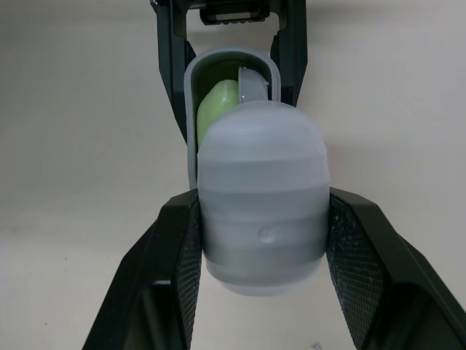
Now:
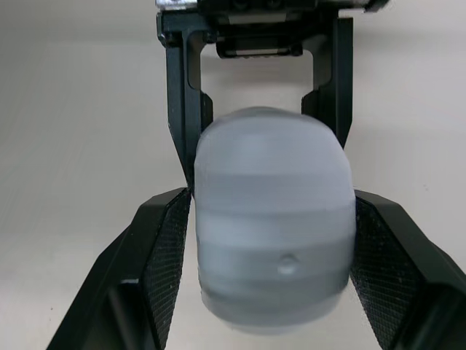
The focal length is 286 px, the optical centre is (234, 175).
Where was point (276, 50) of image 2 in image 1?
[249, 14]
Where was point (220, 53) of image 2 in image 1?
[204, 19]
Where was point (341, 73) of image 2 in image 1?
[298, 23]
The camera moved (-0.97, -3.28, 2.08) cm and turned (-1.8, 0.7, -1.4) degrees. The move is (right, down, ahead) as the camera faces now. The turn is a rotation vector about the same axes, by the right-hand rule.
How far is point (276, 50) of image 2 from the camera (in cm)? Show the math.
In image 1: (249, 14)
Lens distortion: small
Without the rotation = (249, 14) rotated by (1.8, -0.7, 1.4) degrees = (250, 2)
Disparity in y = 2 - 50 = -48 px
Pixels from centre = 2 - 175 = -173 px
Depth = (focal length * move down - pixels from centre * move ahead) / disparity = (286 * (-3.28) - (-173) * 2.08) / (-48) = (-938.08 - (-359.84)) / (-48) = -578.24 / (-48) = 12.0 cm
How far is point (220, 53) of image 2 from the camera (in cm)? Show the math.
In image 1: (204, 19)
Lens distortion: small
Without the rotation = (204, 19) rotated by (1.8, -0.7, 1.4) degrees = (204, 6)
Disparity in y = 6 - 53 = -47 px
Pixels from centre = 6 - 175 = -169 px
Depth = (focal length * move down - pixels from centre * move ahead) / disparity = (286 * (-3.28) - (-169) * 2.08) / (-47) = (-938.08 - (-351.52)) / (-47) = -586.56 / (-47) = 12.5 cm
